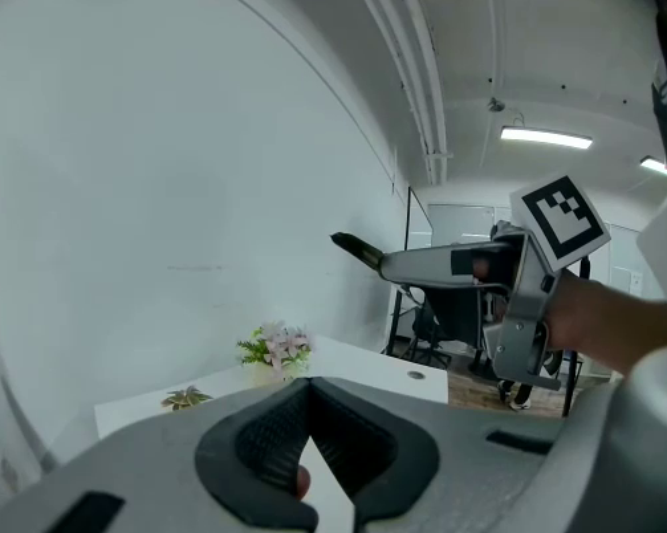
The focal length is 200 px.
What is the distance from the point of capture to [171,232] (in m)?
0.415

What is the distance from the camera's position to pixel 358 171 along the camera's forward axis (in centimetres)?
141.5

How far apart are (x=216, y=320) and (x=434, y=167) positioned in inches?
133.52

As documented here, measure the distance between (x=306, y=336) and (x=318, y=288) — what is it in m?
0.554

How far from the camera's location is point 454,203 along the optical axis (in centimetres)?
309.4

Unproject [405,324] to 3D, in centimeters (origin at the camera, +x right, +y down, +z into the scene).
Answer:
(116.9, 91.4, 310.6)

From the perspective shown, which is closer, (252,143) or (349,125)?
(252,143)

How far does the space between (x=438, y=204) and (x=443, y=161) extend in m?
0.818

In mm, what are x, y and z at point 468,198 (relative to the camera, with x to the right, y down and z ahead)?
(2239, -1138, 2989)

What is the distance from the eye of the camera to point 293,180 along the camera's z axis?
0.820 m

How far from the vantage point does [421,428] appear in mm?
56

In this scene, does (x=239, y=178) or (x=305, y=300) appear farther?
(x=305, y=300)

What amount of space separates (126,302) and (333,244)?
38.85 inches

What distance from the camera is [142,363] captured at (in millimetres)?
337

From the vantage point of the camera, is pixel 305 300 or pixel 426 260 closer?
pixel 426 260

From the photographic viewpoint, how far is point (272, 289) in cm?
75.1

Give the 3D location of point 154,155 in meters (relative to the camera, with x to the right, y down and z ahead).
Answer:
(-0.431, -0.289, 0.350)

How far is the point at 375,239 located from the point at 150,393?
1805 millimetres

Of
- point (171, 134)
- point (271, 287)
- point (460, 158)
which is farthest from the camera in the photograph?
point (460, 158)

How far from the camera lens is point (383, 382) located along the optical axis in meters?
0.592

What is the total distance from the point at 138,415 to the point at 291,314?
669 mm

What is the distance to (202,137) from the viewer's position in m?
0.454

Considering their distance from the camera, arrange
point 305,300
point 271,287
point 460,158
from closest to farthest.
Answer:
1. point 271,287
2. point 305,300
3. point 460,158
